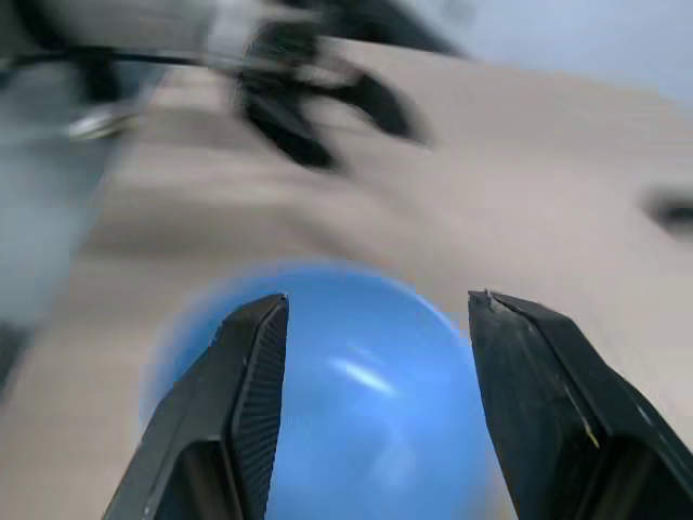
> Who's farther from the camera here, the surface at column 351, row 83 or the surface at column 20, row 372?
the surface at column 351, row 83
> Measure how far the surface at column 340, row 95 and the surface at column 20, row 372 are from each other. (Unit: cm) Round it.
25 centimetres
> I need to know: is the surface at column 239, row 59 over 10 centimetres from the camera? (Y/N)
Y
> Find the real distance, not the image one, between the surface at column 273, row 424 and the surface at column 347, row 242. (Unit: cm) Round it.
26 centimetres
